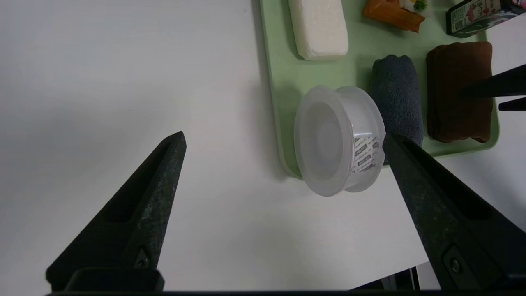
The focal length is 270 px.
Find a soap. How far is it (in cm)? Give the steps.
Position in the image: (317, 15)
Edge pixels: (294, 32), (345, 24)
Apparent span = sqrt((345 - 294)**2 + (32 - 24)**2) = 52 px
Real span ~ 6.1 cm
Depth = focal length * real span / apparent span = 270 * 6.1 / 52 = 31.7 cm
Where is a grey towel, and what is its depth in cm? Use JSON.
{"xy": [393, 91], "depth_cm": 30.2}
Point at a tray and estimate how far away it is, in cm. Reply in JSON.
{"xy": [379, 40], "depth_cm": 35.4}
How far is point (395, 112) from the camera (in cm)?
30.3
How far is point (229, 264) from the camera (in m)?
0.28
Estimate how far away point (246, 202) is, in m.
0.29
